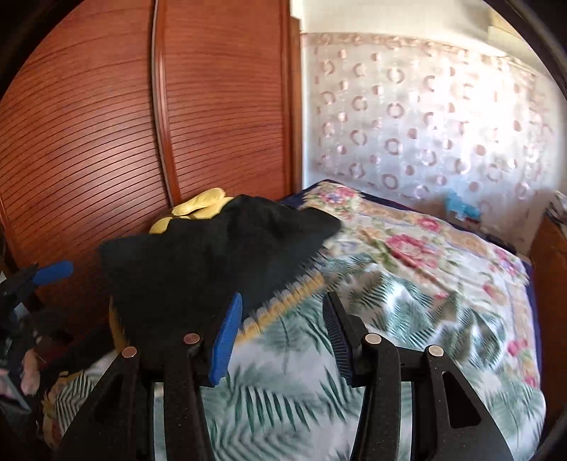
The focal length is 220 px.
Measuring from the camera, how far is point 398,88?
3.941 feet

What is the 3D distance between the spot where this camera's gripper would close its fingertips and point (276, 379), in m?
0.19

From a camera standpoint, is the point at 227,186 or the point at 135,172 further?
the point at 227,186

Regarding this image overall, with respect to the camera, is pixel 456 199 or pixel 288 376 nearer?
pixel 288 376

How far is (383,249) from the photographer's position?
2.927 ft

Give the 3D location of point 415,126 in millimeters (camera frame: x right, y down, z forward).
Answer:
(1019, -890, 1272)

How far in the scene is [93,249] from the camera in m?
0.54

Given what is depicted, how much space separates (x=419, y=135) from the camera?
128.9 cm

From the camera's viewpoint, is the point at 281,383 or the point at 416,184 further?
the point at 416,184

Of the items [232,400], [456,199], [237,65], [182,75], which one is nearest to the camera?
[232,400]

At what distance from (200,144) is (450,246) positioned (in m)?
1.25

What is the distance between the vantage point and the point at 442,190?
1352mm

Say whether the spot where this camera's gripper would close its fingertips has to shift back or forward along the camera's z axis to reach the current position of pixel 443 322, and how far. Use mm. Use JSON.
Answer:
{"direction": "forward", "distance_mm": 392}

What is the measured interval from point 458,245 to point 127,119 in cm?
152.8

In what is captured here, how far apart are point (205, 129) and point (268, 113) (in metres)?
0.35

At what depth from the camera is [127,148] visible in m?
0.53

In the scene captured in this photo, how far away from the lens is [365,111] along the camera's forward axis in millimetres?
1470

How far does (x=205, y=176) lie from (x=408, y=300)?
86.6 cm

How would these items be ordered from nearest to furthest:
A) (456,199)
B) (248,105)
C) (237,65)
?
(237,65) < (248,105) < (456,199)

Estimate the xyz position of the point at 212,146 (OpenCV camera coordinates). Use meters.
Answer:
(-0.267, -0.380, 0.784)

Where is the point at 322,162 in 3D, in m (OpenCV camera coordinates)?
(0.390, -0.759, 1.947)

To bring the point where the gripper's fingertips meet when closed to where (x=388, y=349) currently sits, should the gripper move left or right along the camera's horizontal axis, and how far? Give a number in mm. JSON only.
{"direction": "right", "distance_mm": 38}

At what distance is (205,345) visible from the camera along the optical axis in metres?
0.07

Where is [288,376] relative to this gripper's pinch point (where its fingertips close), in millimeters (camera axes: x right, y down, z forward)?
(10, 143, 132)

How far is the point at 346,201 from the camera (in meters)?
1.22

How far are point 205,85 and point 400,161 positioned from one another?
150.5 cm

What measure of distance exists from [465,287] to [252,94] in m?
1.22
